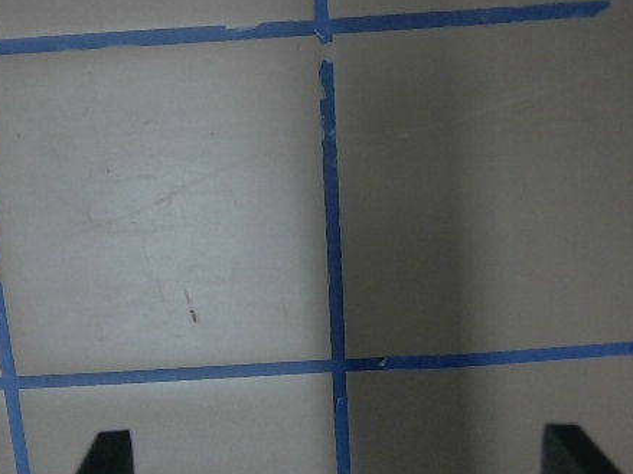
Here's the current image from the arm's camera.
> How far is it from the surface at (179,464) over to the surface at (580,326)?
31.1 centimetres
> How far does the surface at (195,16) lie from the point of view of this shot?
42.2 centimetres
> How far back from the lens is the surface at (59,396)?
48.8 centimetres
> I'd like the distance from the camera to the surface at (179,464).
50.7 centimetres
> The surface at (364,379): more than 30 centimetres from the lens or not? True or false?
true
> In this photo, does the surface at (580,326) lie less than 22 centimetres from the point the shot was taken from? True or false?
false
> Check whether the surface at (395,444) lies at a greater depth than the surface at (155,69). True or false?
true
> Please determine how far apart the surface at (395,444) and the surface at (195,16) are.
33.9 centimetres
